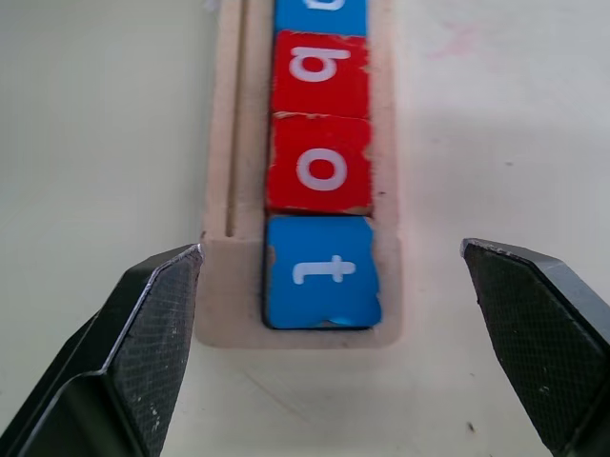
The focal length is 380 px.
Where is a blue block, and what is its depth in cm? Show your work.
Pixel: (322, 285)
Opposite edges: (323, 216), (323, 327)
Span in pixels = 327 - 216 = 111 px
True span ≈ 3.1 cm
Depth = focal length * true span / span in pixels = 380 * 3.1 / 111 = 10.6 cm
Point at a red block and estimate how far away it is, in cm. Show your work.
Pixel: (320, 70)
Opposite edges: (273, 70), (368, 77)
Span in pixels = sqrt((368 - 273)^2 + (77 - 70)^2) = 95 px
True span ≈ 3.0 cm
Depth = focal length * true span / span in pixels = 380 * 3.0 / 95 = 12.0 cm
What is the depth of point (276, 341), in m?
0.10
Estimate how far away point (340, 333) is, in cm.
10.7
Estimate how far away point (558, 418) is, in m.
0.06
